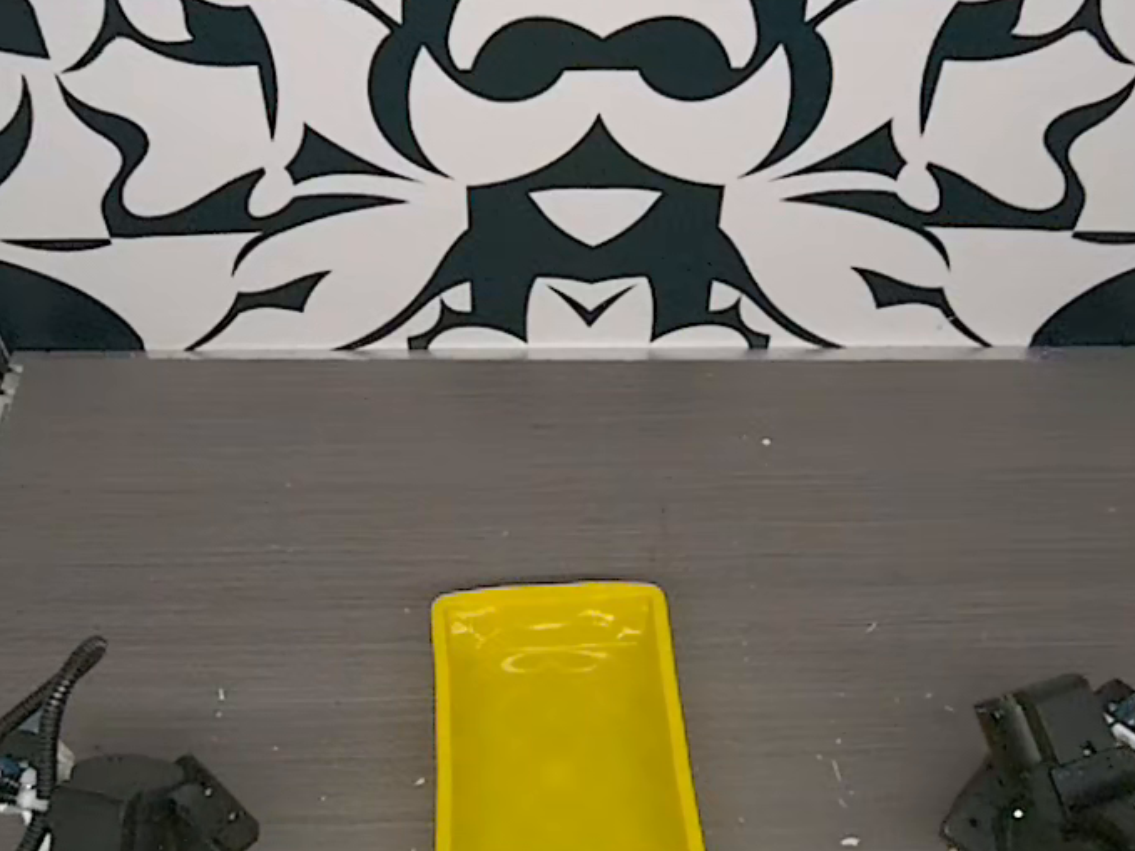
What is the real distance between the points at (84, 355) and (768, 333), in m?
0.68
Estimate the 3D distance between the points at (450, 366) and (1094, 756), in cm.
75.4
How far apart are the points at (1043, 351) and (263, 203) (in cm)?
77.6
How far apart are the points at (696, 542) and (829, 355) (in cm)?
30.5
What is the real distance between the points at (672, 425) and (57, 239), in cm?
61.0
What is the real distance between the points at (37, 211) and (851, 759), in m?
0.85
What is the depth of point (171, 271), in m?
1.20
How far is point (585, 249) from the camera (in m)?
1.19
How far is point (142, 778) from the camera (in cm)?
64.6
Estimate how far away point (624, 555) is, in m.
1.10
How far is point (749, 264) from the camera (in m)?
1.21
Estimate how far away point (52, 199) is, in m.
1.15
